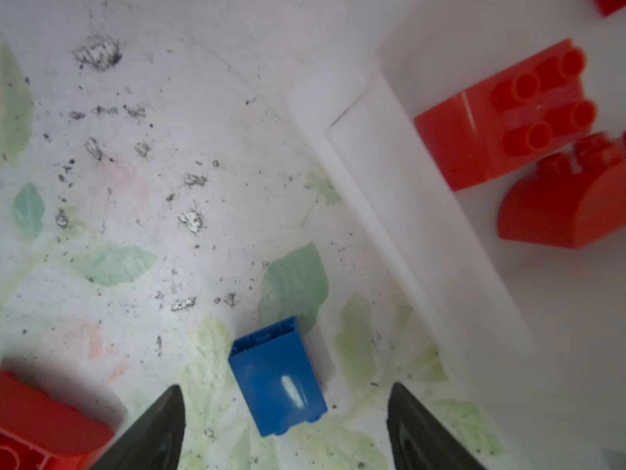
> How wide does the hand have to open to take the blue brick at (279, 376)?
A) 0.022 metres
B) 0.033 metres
B) 0.033 metres
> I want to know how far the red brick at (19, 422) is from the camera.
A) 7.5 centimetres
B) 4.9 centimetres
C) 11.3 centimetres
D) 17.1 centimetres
C) 11.3 centimetres
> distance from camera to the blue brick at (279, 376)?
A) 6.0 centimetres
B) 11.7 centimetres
B) 11.7 centimetres
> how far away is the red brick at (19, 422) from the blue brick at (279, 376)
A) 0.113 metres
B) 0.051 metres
A) 0.113 metres
